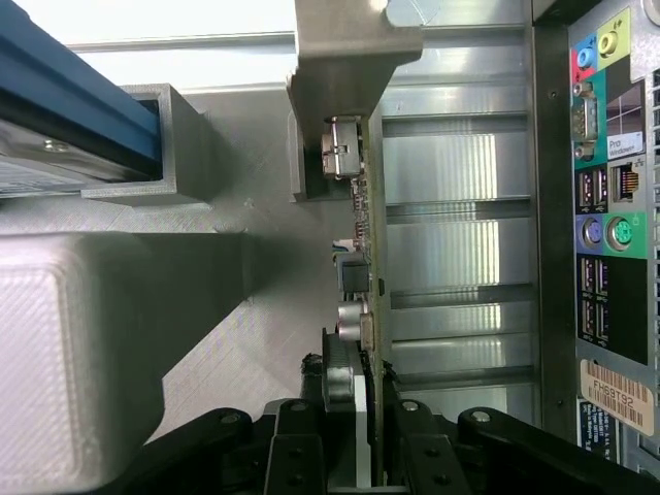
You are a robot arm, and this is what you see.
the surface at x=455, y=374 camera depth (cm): 19.3
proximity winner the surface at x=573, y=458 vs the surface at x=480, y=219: surface at x=573, y=458
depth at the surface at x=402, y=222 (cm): 18.9
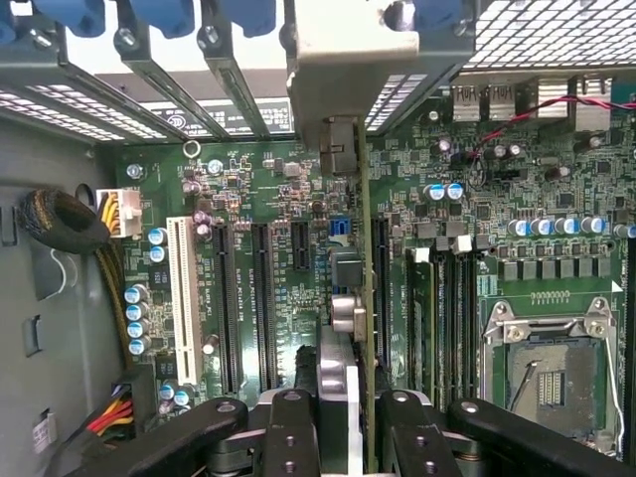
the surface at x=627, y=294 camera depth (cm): 21.5
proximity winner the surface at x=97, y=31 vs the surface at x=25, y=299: surface at x=97, y=31
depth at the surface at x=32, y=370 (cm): 14.8
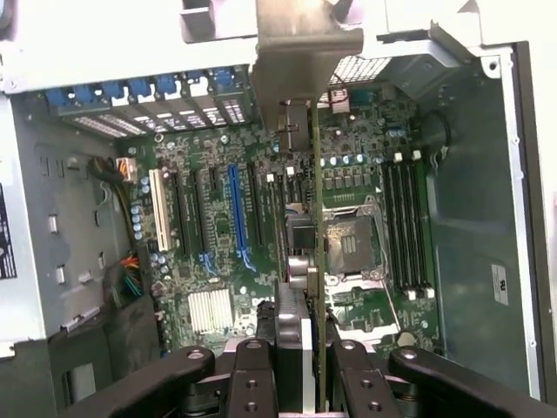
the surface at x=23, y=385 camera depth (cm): 22.6
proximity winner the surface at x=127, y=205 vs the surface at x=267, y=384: surface at x=267, y=384
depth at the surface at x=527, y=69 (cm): 22.1
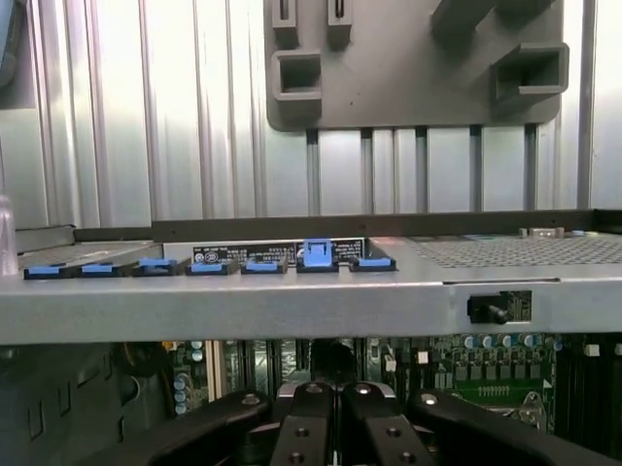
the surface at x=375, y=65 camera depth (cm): 27.0
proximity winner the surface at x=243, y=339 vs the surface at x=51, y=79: surface at x=243, y=339
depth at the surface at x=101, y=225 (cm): 28.2
